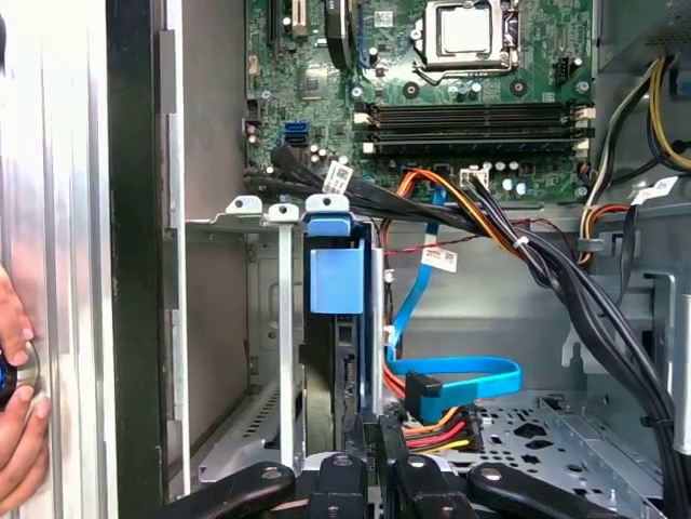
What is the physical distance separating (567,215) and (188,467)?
28.8 cm

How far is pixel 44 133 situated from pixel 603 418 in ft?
1.554

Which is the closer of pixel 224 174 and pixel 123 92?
pixel 123 92

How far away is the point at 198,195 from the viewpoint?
9.37 inches

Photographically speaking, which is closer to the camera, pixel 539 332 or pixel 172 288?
pixel 172 288

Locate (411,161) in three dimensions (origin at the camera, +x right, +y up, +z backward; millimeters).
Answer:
(48, 74, -303)

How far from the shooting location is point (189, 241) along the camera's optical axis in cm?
22.6

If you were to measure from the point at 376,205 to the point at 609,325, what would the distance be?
5.71 inches

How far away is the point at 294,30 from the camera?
302mm

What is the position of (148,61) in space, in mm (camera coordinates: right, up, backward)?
(-73, 76, -159)

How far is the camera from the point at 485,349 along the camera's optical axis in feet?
1.070

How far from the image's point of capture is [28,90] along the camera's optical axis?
1.136 ft

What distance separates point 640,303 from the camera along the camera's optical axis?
0.303m

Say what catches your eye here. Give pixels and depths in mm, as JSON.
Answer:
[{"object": "disk", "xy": [334, 357], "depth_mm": 180}]

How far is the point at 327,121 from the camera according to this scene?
1.019 ft

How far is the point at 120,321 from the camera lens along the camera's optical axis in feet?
0.536

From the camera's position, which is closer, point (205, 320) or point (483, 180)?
point (205, 320)

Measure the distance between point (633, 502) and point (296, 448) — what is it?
0.502 ft
